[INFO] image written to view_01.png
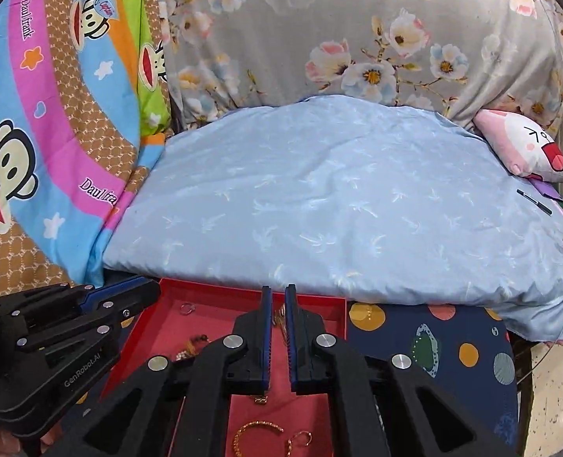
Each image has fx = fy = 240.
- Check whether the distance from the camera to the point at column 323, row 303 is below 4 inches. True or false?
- false
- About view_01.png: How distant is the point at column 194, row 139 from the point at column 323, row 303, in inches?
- Around 27.9 inches.
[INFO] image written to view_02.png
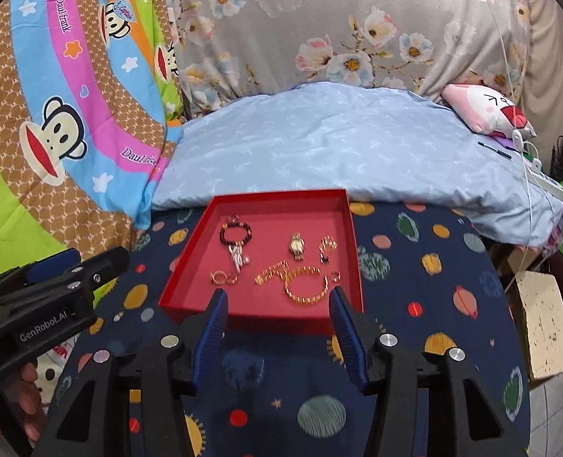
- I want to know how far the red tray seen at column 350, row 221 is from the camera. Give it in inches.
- Around 13.6 inches.
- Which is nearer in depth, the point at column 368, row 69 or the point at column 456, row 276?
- The point at column 456, row 276 is the nearer one.
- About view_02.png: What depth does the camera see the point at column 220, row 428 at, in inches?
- Depth: 7.4 inches.
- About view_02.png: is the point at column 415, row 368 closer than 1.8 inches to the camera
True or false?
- false
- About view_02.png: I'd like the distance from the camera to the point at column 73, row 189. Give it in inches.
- Roughly 14.9 inches from the viewpoint.
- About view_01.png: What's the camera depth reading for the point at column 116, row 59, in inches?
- That's 18.3 inches.
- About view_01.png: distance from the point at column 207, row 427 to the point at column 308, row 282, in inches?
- Estimated: 10.2 inches.
